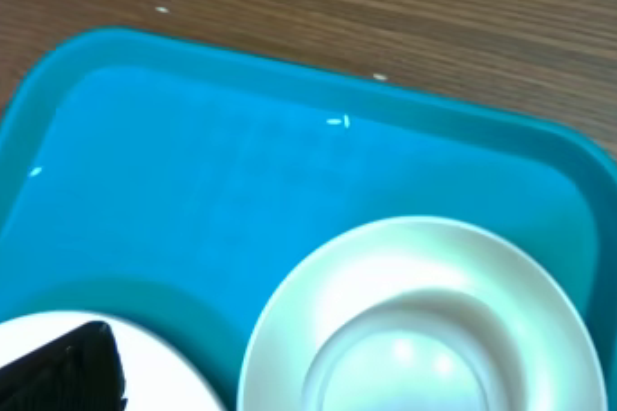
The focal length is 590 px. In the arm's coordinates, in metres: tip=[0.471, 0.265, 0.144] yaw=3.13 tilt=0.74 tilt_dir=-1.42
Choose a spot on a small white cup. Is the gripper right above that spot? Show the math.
Small white cup: pixel (414, 381)
Going straight down, the gripper lands at: (434, 344)
Gap right in the image ~ -0.005 m
Gap up in the image ~ -0.009 m
Image right, in the arm's axes = (cos(yaw), sin(yaw)) = (cos(3.13), sin(3.13)) = (-1.000, 0.012)
Image up, in the arm's axes = (-sin(yaw), cos(yaw)) = (-0.012, -1.000)
Move = gap right * image right + gap up * image up = -0.005 * (-1.000, 0.012) + (-0.009) * (-0.012, -1.000) = (0.005, 0.009) m
Goal = tip + move = (0.471, 0.265) + (0.005, 0.009) = (0.476, 0.274) m
Length of the move = sqrt(0.005**2 + 0.009**2) = 0.010 m
Lined up (within 0.02 m)? 0.010 < 0.02, so yes
